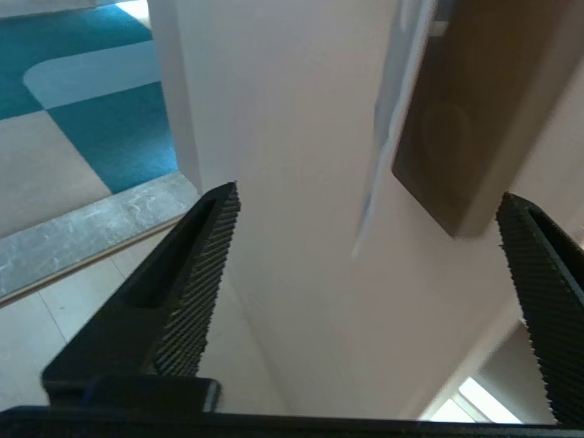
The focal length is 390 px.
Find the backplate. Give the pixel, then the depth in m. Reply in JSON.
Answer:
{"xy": [459, 115], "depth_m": 0.195}

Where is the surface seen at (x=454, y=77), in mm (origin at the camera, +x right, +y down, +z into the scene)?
(83, -72, 192)

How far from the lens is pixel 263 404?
959 millimetres

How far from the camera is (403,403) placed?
0.388 meters

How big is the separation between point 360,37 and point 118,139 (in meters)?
1.588

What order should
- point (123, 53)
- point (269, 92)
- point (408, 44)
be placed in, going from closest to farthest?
point (408, 44) → point (269, 92) → point (123, 53)

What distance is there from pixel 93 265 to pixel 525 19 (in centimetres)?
130.8

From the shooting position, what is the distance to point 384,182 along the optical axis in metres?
0.302

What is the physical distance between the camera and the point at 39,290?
118.0cm

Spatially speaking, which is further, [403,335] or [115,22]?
[115,22]

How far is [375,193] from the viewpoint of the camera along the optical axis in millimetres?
320

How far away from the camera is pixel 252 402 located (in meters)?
0.962

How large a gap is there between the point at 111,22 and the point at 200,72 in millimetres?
2040

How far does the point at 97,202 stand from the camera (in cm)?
142.1

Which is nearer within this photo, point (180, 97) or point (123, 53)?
point (180, 97)

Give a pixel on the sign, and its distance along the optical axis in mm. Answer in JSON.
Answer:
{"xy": [481, 106], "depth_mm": 181}

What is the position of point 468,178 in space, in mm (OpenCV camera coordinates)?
(94, -22, 200)

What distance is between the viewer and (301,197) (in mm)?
478

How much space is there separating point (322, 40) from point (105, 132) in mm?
1600
